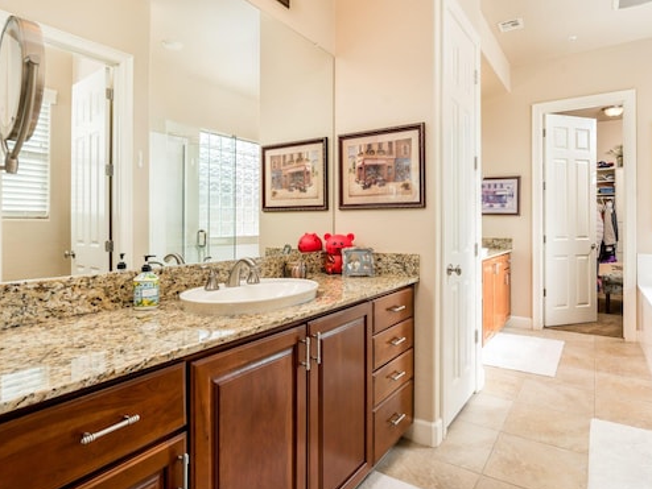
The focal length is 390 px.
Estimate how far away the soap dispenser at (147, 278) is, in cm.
135.7
